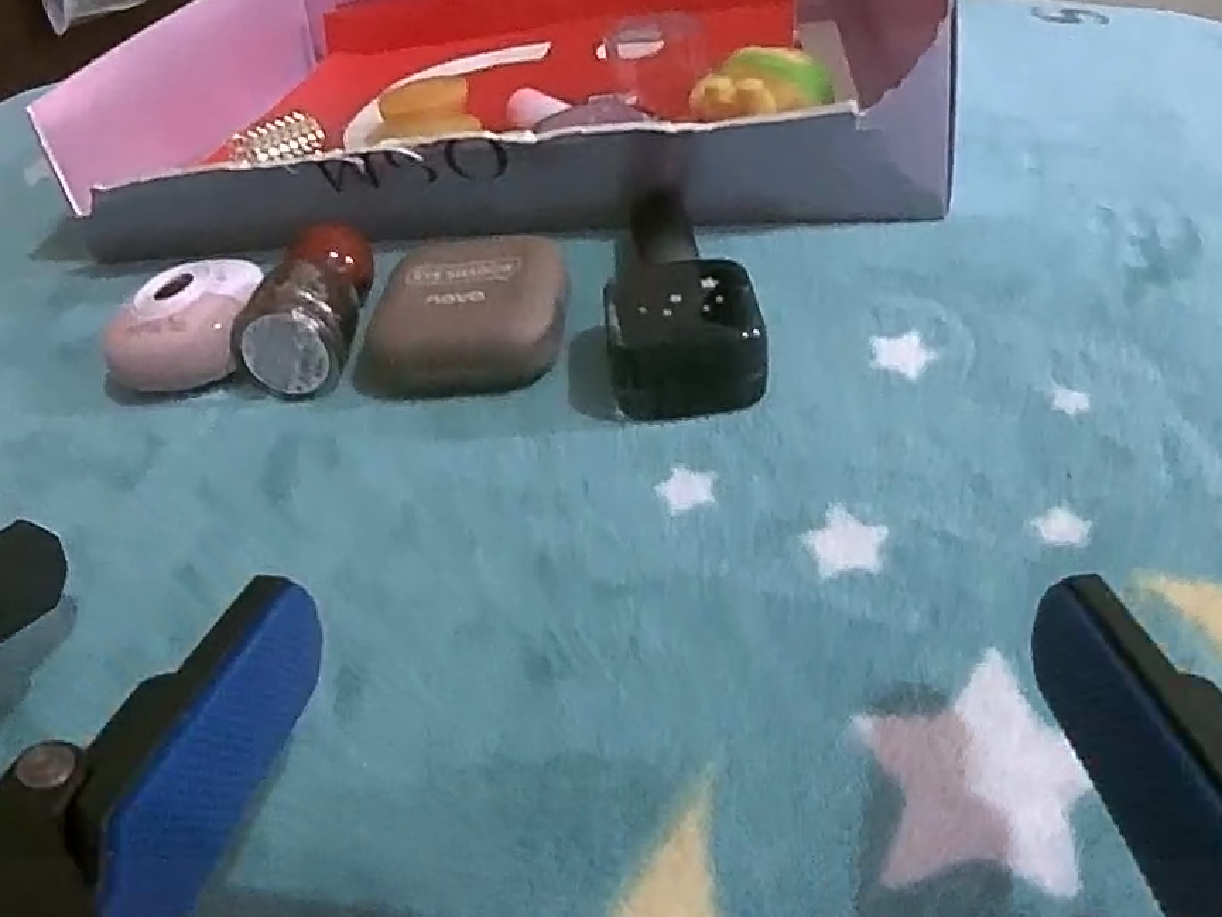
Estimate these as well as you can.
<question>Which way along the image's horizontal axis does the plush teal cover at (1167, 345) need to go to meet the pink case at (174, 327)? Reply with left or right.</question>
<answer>left</answer>
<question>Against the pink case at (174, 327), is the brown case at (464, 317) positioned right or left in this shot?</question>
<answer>right</answer>
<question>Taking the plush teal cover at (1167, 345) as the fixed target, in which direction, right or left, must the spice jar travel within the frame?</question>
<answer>right</answer>
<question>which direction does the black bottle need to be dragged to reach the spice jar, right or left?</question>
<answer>left</answer>
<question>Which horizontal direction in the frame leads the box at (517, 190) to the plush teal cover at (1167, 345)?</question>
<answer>right</answer>
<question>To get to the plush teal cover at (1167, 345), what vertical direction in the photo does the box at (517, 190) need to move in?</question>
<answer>down</answer>
